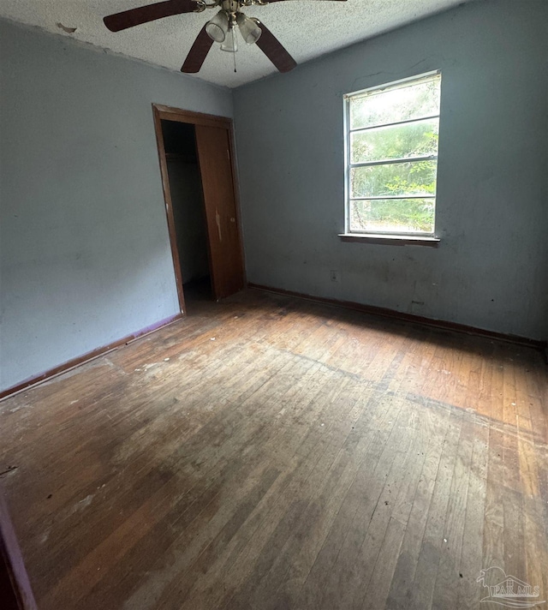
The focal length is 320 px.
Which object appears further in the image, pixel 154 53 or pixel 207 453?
pixel 154 53

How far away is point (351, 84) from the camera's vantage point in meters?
3.01

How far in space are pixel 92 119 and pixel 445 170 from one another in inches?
118

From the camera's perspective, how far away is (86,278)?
281 cm

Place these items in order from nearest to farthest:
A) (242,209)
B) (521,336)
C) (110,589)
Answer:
(110,589), (521,336), (242,209)

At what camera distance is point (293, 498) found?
1499mm

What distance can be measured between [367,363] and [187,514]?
65.7 inches

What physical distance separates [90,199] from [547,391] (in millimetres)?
3743

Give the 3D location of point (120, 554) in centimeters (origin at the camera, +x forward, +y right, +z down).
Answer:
(130, -62, 101)

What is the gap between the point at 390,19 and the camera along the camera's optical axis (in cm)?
251

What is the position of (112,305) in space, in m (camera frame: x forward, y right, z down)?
(3.04, -1.53, 0.00)

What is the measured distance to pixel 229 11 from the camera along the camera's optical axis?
68.7 inches

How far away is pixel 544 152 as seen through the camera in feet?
7.53

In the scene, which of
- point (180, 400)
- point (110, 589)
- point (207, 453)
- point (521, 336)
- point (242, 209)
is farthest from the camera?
point (242, 209)

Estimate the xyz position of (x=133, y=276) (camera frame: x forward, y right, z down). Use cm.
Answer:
(317, -139, -28)

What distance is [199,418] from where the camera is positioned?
81.0 inches

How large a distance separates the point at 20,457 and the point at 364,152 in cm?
357

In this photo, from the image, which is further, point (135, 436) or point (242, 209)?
point (242, 209)

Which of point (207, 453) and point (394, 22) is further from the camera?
point (394, 22)

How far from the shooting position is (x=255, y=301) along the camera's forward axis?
13.6ft

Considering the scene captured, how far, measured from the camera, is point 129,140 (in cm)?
297

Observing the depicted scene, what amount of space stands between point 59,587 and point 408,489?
1.48 m

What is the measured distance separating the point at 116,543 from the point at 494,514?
161cm
